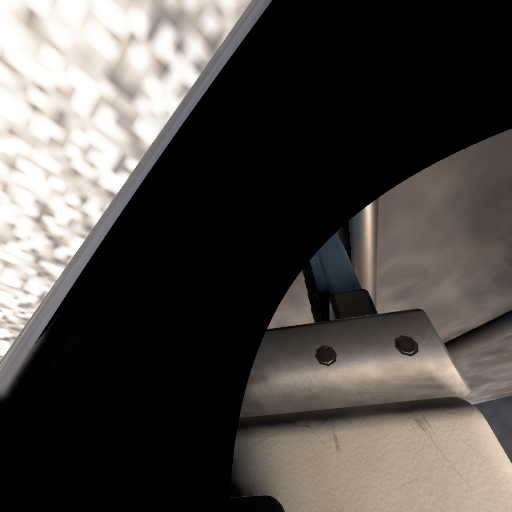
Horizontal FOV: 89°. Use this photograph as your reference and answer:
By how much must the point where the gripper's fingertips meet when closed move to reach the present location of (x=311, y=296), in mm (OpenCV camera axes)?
(25, 21, -28)

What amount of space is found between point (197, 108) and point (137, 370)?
0.085 m

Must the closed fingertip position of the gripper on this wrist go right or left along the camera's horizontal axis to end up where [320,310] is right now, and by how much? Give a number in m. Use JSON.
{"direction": "right", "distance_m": 0.023}

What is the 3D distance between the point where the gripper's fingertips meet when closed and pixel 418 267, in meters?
0.097

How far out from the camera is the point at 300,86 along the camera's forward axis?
0.042 metres

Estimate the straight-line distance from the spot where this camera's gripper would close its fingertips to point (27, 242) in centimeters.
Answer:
11.9

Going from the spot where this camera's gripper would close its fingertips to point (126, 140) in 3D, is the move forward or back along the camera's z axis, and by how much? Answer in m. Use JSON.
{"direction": "back", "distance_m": 0.028}

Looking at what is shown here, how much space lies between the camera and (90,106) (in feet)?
0.310

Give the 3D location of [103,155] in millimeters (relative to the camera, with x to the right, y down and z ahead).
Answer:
(-63, -42, 107)

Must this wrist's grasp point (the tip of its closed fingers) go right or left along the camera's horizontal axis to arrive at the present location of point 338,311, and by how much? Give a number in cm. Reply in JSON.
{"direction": "right", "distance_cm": 2.6}

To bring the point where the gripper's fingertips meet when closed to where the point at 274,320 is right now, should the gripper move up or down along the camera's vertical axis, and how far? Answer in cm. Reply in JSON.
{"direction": "down", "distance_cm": 5.0}

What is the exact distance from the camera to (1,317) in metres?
0.184

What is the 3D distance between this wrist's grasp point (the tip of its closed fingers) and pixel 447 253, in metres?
0.107

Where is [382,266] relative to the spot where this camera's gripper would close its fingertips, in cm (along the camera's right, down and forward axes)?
(7.4, 1.1, 1.4)

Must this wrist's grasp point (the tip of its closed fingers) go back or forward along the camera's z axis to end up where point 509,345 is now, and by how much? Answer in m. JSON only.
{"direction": "forward", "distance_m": 0.090}

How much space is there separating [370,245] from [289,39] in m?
0.080

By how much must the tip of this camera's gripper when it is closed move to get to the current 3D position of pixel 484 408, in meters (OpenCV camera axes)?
(0.294, 0.199, 0.198)

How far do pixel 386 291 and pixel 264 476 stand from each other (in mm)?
142

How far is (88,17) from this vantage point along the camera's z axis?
7.8cm

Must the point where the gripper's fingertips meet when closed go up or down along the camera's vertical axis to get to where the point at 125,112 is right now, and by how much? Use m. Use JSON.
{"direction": "up", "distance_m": 0.048}
